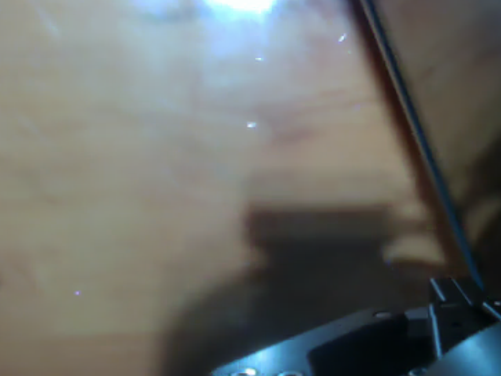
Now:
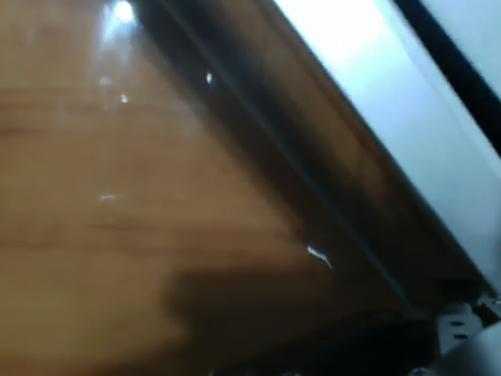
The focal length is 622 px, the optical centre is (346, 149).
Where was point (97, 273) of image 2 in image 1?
[391, 254]
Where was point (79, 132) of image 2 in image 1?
[355, 130]
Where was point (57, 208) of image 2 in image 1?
[348, 202]
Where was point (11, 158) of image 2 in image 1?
[304, 164]
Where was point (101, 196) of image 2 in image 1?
[383, 185]
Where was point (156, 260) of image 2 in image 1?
[440, 235]
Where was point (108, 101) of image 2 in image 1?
[375, 97]
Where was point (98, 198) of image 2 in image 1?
[381, 187]
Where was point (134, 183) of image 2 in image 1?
[409, 167]
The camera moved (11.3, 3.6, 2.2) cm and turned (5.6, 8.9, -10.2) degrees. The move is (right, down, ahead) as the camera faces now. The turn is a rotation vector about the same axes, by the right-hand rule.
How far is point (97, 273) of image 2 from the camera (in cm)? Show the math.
In image 1: (391, 254)
Lens distortion: small
Corrected for the turn = (391, 254) rotated by (-5.6, -8.9, 10.2) degrees = (269, 316)
Shift in x = 269 − 97 = 172 px
Pixels from centre = 269 − 346 = -77 px
Depth = (focal length × move right − pixels from centre × move ahead) ÷ shift = (622 × 11.3 − (-77) × 2.2) ÷ 172 = (7028.6 − (-169.4)) ÷ 172 = 7198 ÷ 172 = 41.8 cm
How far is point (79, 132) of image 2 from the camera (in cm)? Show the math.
In image 1: (355, 130)
Lens distortion: small
Corrected for the turn = (355, 130) rotated by (-5.6, -8.9, 10.2) degrees = (256, 184)
Shift in x = 256 − 79 = 177 px
Pixels from centre = 256 − 346 = -90 px
Depth = (focal length × move right − pixels from centre × move ahead) ÷ shift = (622 × 11.3 − (-90) × 2.2) ÷ 177 = (7028.6 − (-198)) ÷ 177 = 7226.6 ÷ 177 = 40.8 cm
